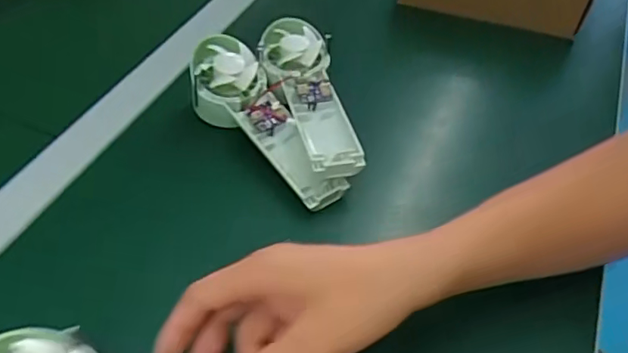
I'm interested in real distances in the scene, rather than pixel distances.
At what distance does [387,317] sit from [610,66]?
2.259 ft

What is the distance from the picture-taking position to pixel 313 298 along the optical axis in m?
0.28

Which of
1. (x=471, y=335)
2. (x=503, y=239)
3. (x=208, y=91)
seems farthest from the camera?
(x=208, y=91)

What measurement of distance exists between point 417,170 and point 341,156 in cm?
43.6

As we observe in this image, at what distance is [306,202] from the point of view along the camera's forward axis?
1.347 feet

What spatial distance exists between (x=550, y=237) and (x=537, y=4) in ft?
1.27

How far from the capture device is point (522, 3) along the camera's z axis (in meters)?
0.61

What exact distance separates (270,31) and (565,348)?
1.137 ft

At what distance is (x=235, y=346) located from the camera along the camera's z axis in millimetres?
334

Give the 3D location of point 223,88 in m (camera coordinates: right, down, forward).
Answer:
(-0.075, -0.073, 0.454)

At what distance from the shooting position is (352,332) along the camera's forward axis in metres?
0.28

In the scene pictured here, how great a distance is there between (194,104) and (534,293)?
0.31 metres

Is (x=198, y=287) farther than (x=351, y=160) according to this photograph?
No

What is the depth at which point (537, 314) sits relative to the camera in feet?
1.21

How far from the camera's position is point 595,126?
0.87m

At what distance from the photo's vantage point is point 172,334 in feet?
0.99

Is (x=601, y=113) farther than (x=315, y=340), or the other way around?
(x=601, y=113)

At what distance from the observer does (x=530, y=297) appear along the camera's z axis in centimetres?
36.4

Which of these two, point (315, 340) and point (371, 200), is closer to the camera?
point (315, 340)

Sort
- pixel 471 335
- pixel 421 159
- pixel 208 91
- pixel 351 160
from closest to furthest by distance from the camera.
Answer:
pixel 471 335
pixel 351 160
pixel 208 91
pixel 421 159

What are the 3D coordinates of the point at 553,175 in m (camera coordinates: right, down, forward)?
(0.159, -0.001, 0.361)

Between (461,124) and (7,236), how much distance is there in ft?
1.91

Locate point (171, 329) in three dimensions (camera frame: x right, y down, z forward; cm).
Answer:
(-7.9, 8.5, 30.2)
